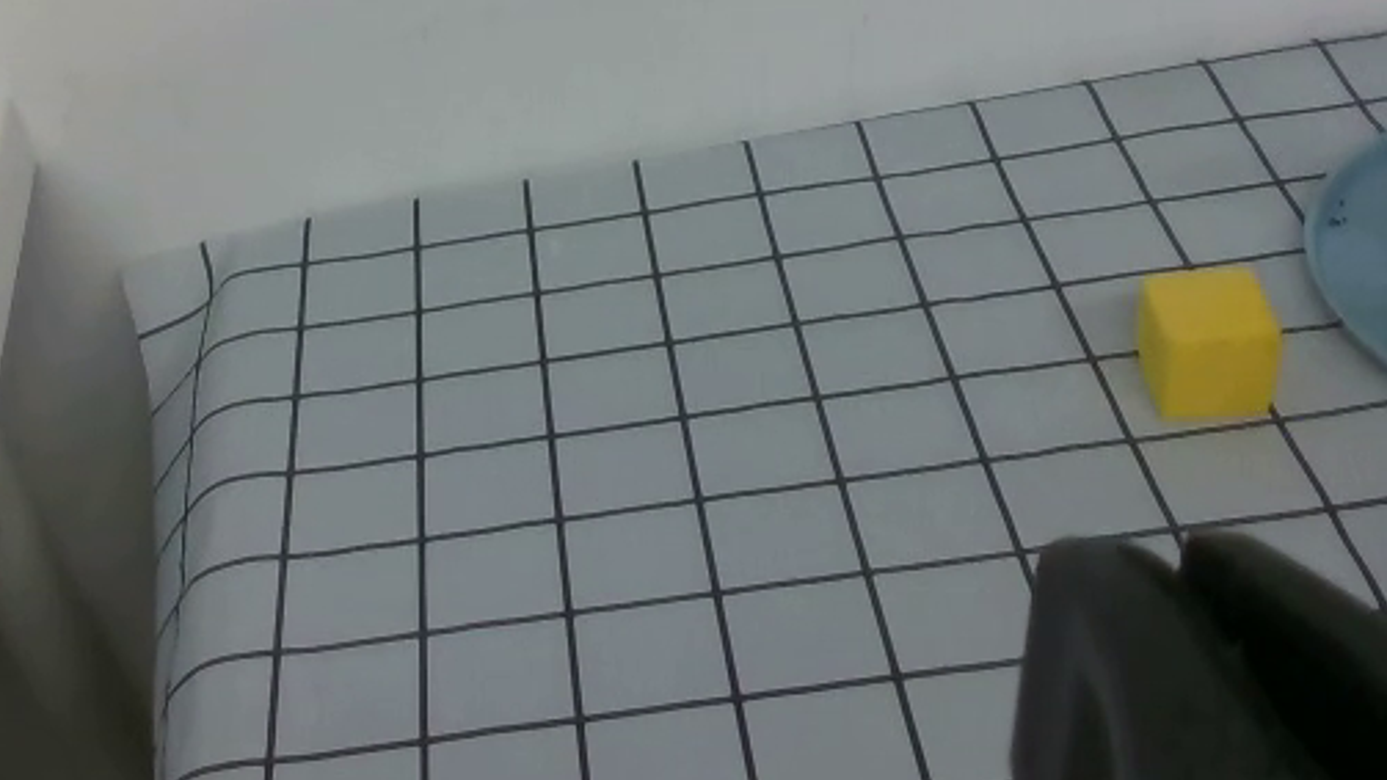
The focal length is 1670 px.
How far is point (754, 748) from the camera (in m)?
0.513
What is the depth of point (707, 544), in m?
0.578
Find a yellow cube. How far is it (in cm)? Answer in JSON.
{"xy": [1206, 326], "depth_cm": 57.0}
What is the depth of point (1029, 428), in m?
0.596
